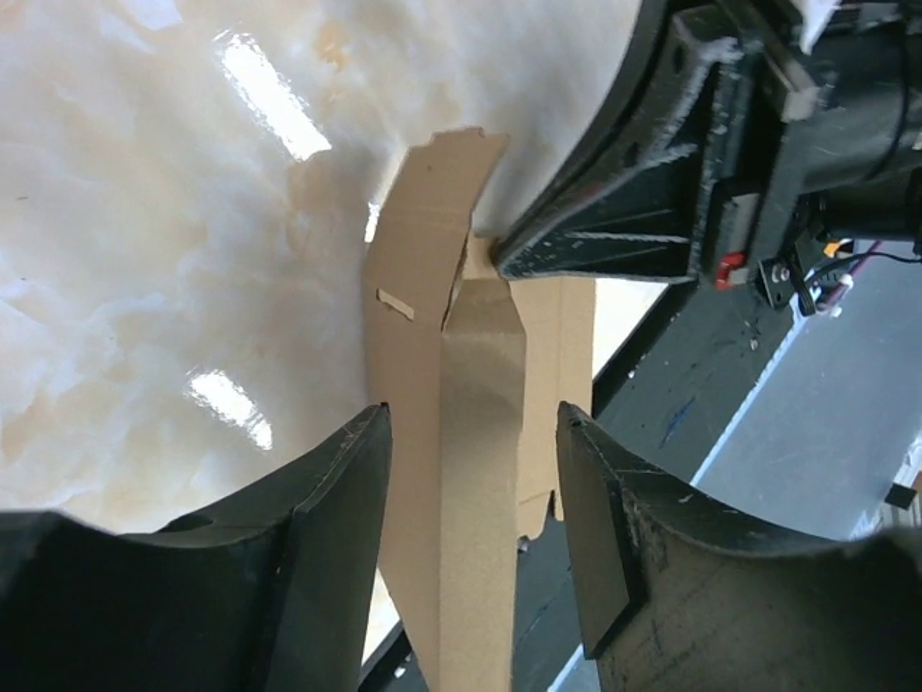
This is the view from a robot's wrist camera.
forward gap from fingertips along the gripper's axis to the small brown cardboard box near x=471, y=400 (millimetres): 6
